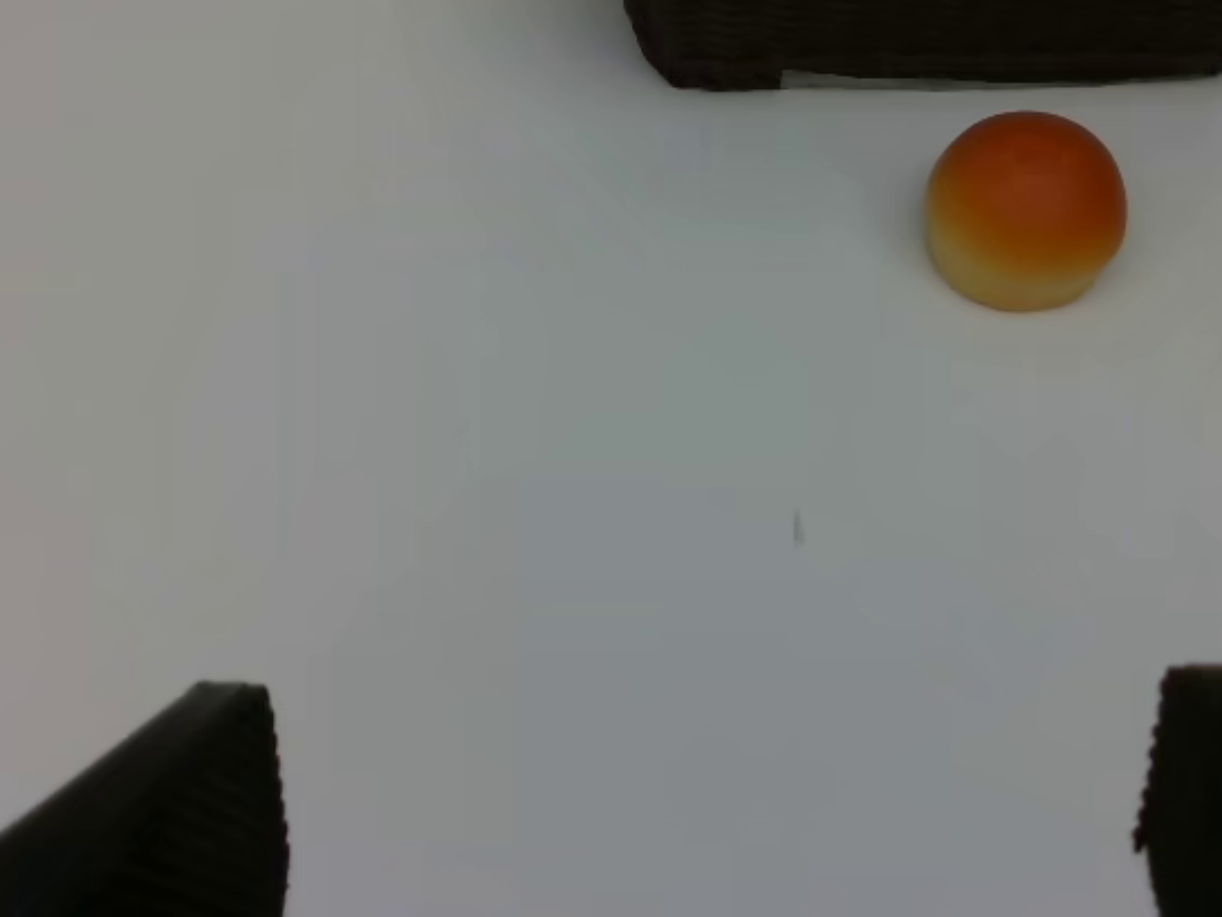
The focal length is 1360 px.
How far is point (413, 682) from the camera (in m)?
0.385
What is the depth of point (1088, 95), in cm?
52.7
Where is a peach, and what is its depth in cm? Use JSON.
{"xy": [1025, 209], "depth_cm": 44.3}
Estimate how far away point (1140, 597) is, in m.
0.404
